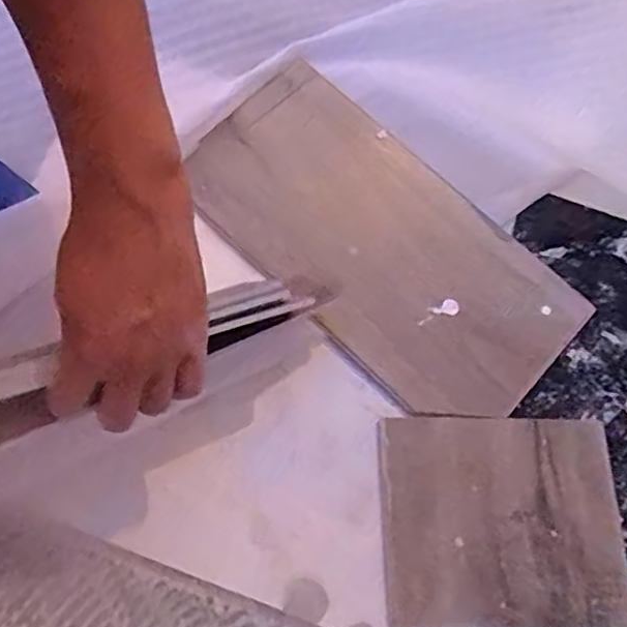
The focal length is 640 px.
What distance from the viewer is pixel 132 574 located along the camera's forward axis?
45.5cm

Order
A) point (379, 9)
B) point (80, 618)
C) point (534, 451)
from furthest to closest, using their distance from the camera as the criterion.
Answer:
1. point (379, 9)
2. point (534, 451)
3. point (80, 618)

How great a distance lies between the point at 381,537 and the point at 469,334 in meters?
0.17

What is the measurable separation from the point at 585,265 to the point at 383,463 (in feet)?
0.80

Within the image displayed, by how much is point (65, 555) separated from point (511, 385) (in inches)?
13.97

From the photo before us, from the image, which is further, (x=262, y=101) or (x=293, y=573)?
(x=262, y=101)

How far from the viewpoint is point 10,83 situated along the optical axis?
1.807 feet

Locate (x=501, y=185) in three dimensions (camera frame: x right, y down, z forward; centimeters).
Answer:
(15.8, -10.8, 55.4)

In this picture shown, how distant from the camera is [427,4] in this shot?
61.2cm

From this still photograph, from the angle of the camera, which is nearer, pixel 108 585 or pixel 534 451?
pixel 108 585

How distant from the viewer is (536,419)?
50.2 cm

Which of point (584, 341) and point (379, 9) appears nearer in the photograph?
point (584, 341)

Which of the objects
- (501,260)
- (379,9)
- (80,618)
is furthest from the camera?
(379,9)

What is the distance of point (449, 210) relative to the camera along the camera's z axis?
556 mm

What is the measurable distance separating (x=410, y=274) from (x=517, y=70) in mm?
214

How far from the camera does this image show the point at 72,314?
0.33 meters

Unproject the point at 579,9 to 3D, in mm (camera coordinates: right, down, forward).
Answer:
(230, -264, 569)

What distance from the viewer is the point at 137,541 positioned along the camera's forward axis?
0.45 metres

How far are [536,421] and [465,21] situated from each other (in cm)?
36.7

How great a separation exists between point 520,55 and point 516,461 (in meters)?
0.35

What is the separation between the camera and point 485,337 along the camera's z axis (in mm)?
521

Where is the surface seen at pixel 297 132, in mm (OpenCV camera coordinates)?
(-15, -159, 560)

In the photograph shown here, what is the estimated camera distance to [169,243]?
1.103 feet
